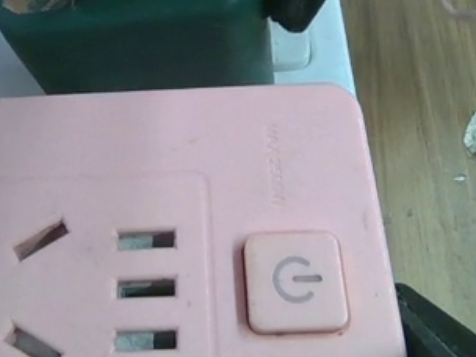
Suppose a straight sweep across the picture passes the power button at <295, 295> and then the socket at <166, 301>. Does it end on the left or right side?
Answer: Left
To get the socket sliding toward the power button at <295, 295>, which side of it do I hit, right or left, camera view?
Answer: Left
